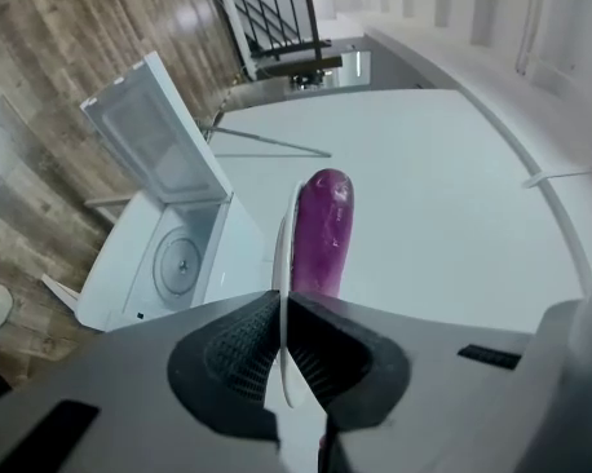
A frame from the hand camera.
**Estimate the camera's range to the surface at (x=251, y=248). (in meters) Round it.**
0.65 m

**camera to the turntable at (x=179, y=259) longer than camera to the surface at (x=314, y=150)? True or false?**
false

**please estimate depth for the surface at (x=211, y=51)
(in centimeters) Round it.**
116 cm

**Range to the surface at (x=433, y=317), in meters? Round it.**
0.59 m

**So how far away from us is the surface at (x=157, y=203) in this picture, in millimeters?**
500 mm

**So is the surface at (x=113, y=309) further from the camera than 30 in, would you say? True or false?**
false

